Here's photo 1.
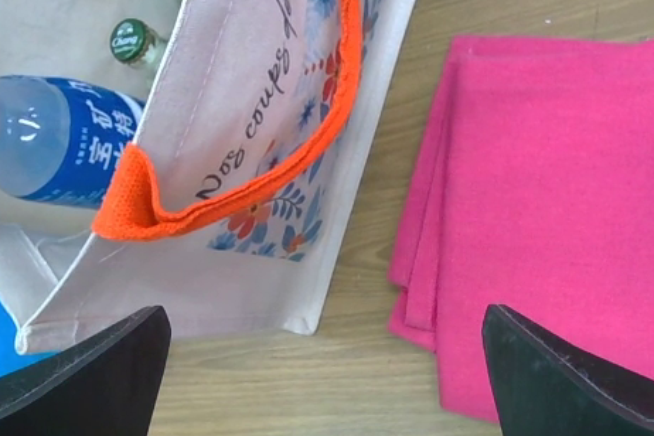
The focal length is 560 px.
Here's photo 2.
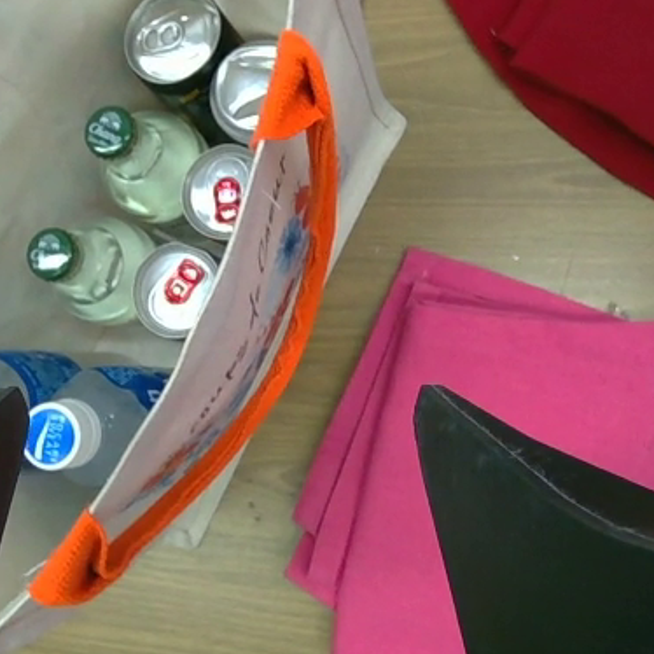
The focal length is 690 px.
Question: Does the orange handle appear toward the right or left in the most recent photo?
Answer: left

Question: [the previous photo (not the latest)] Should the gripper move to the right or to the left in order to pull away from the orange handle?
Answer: right

